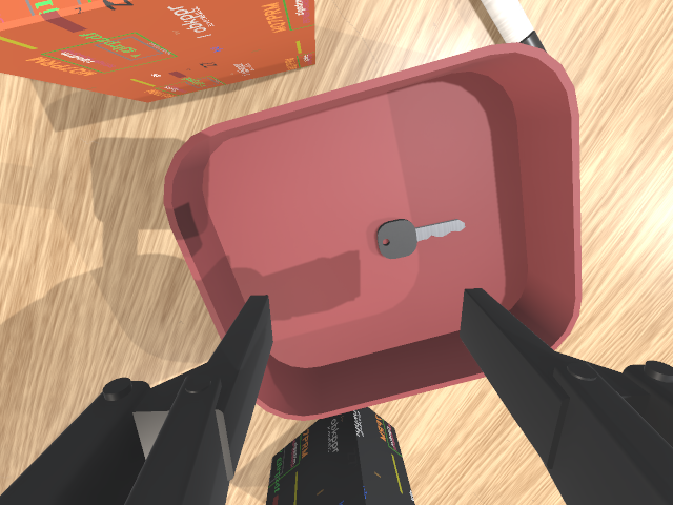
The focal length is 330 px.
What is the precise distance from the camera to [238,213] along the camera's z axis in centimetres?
17.1

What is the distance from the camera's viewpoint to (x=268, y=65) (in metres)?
0.136

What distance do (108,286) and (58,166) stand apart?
0.213 ft

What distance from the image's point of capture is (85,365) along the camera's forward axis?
0.199 meters

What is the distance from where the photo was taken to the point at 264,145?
16.1cm

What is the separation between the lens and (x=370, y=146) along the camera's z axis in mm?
164

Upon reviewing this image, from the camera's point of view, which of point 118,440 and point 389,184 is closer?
point 118,440

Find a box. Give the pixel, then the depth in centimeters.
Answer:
(342, 464), 17.8 centimeters

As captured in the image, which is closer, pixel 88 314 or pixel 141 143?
pixel 141 143

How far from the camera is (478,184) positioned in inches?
6.84

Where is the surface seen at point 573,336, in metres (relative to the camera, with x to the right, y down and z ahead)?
(0.151, 0.053, 0.212)

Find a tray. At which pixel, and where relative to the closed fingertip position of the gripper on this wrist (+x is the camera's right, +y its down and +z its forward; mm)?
(368,174), offset (7, -60, 61)

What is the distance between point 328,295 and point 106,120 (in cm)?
13.9

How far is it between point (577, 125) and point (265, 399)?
0.184m

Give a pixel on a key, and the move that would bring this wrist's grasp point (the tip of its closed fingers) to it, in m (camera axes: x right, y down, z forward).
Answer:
(410, 236), offset (0.030, -0.029, 0.069)

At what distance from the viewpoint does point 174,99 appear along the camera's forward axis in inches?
6.12

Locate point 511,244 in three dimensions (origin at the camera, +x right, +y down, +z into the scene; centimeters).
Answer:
(9.8, -0.4, 18.6)

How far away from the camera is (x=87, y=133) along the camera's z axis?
0.158 meters

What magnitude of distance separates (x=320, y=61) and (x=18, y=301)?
206mm

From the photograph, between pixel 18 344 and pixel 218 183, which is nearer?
pixel 218 183
